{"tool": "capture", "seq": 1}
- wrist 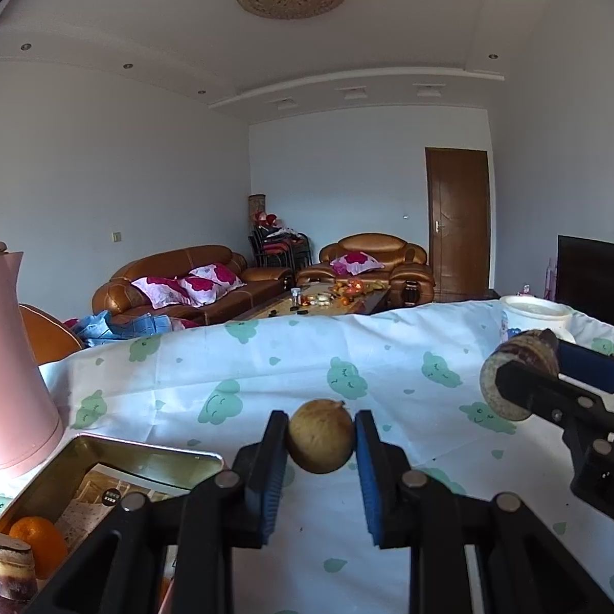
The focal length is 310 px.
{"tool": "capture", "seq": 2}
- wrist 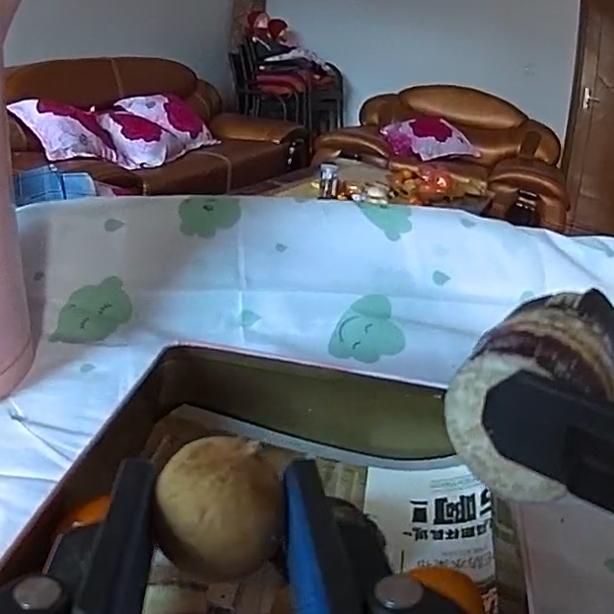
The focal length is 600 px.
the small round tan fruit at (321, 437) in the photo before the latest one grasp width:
0.9 inches
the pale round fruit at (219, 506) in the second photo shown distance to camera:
4.0 inches
